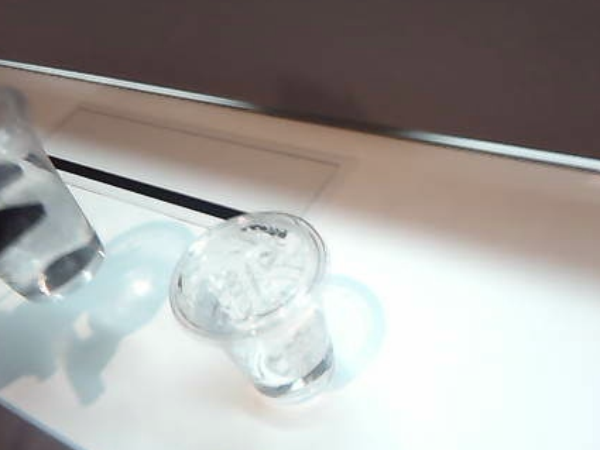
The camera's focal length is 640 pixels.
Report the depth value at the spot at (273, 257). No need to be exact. It's 38 cm away.
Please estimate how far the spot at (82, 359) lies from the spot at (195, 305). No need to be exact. 19 cm or so.
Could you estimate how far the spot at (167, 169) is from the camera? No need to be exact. Depth: 66 cm.
